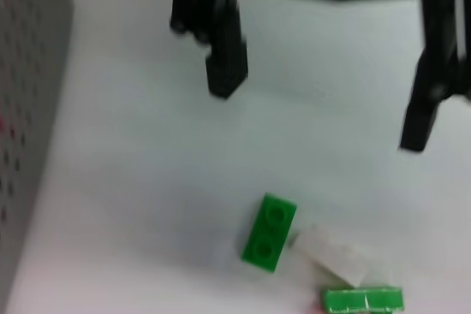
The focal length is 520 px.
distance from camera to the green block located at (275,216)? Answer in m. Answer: 0.229m
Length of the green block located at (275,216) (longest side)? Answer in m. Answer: 0.030m
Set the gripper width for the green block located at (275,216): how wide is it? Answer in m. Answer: 0.015m
